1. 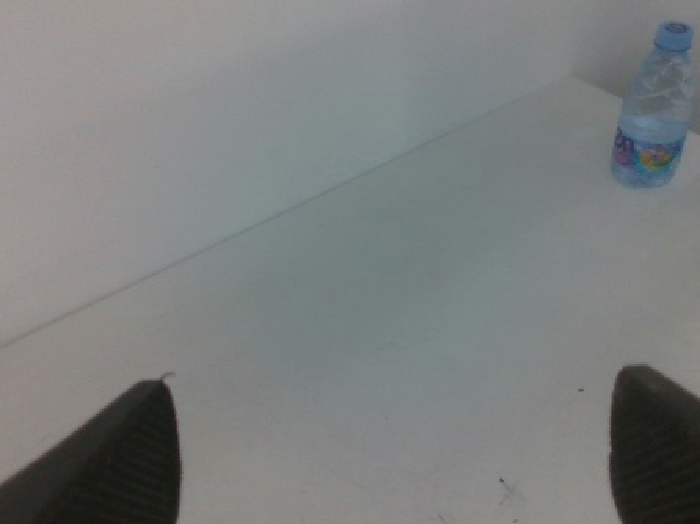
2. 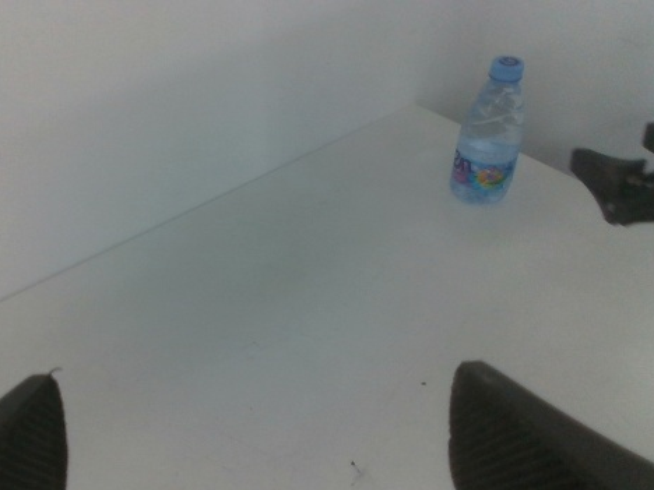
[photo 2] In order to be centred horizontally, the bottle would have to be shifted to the left.
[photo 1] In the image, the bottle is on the right.
